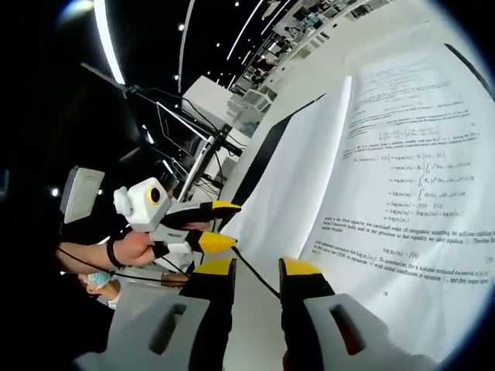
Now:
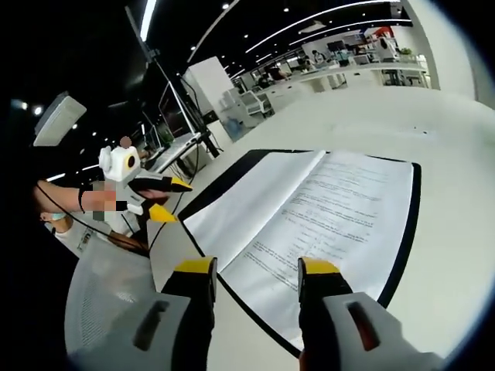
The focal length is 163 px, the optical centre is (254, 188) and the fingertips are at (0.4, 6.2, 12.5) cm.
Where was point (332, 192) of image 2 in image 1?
[392, 100]
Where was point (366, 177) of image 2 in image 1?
[415, 70]
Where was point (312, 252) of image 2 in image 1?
[427, 191]
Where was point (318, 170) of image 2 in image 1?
[358, 91]
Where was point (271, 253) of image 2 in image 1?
[360, 226]
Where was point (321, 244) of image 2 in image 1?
[432, 172]
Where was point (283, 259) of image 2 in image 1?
[386, 228]
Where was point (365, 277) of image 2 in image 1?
out of view
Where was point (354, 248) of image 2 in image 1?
[476, 150]
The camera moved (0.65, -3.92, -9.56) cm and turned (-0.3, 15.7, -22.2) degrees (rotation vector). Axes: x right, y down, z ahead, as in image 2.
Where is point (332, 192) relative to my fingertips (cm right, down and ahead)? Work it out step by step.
Match in image 1: (392, 100)
Lens distortion: too large to triangulate
Estimated depth ~ 22.3 cm
Right of the camera ~ 11.6 cm
Down from the camera ~ 0.6 cm
Offset = (right, down, depth) - fingertips = (11.6, 0.6, 22.3) - (0.4, 6.2, 12.5) = (11.2, -5.6, 9.8) cm
Between the fingers? no
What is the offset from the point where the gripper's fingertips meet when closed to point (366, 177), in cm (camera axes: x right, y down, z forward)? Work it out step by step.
Match in image 1: (415, 70)
Lens distortion: too large to triangulate
Estimated depth ~ 21.0 cm
Right of the camera ~ 17.5 cm
Down from the camera ~ -1.8 cm
Offset = (right, down, depth) - fingertips = (17.5, -1.8, 21.0) - (0.4, 6.2, 12.5) = (17.1, -8.0, 8.5) cm
Between the fingers? no
